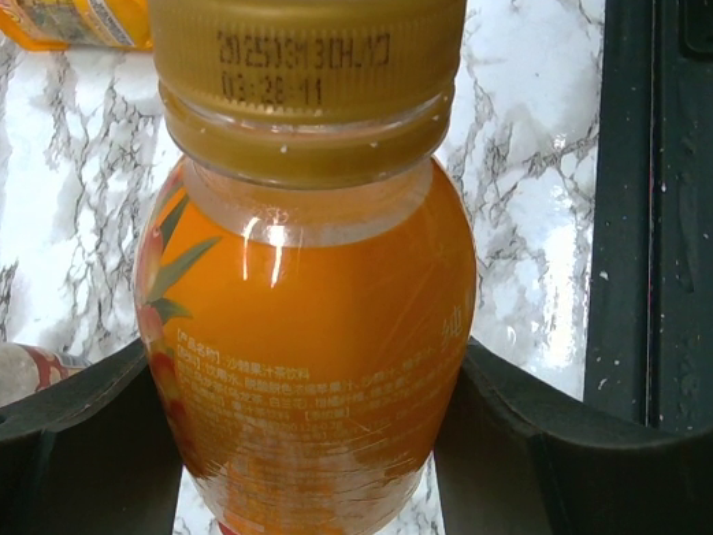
Q1. the depth at the round golden-orange plastic cap at (305, 15), in cm?
A1. In this image, the depth of the round golden-orange plastic cap at (305, 15) is roughly 5.0 centimetres.

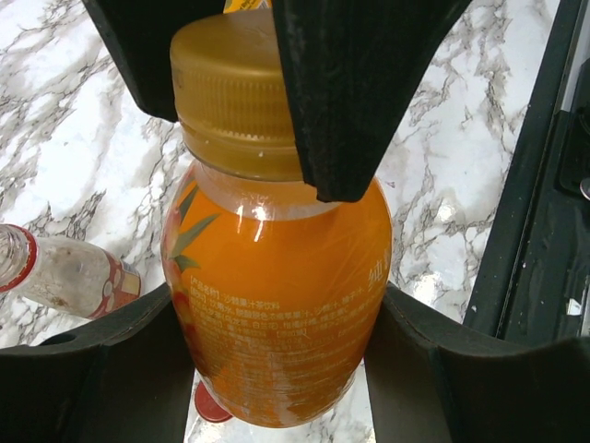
Q2. the depth at pixel (152, 365), in cm?
A2. In this image, the depth of pixel (152, 365) is roughly 9.0 centimetres.

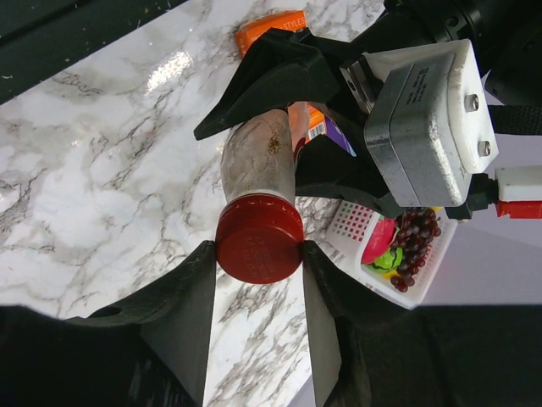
Q3. the depth at the red cap at (258, 239), in cm?
A3. In this image, the depth of the red cap at (258, 239) is roughly 13.8 centimetres.

